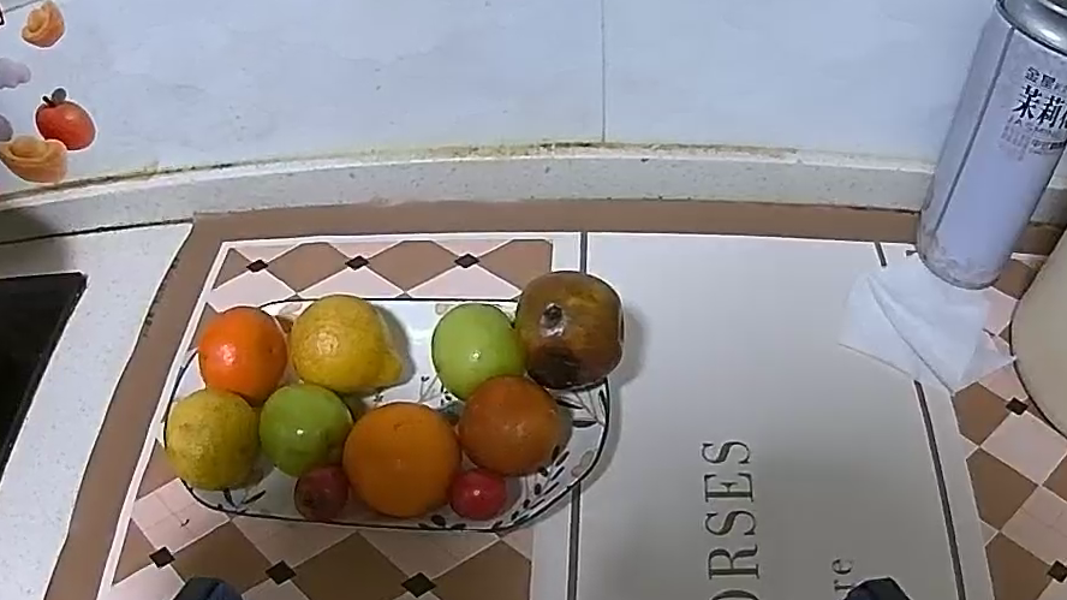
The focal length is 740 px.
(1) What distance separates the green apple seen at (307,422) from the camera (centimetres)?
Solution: 39.7 centimetres
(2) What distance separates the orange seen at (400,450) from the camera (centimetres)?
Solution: 38.1 centimetres
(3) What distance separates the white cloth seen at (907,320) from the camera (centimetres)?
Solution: 46.2 centimetres
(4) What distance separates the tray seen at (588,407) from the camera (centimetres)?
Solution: 43.2 centimetres
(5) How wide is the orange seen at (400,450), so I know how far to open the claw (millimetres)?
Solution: 62 millimetres
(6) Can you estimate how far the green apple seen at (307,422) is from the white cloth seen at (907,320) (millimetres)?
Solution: 390 millimetres
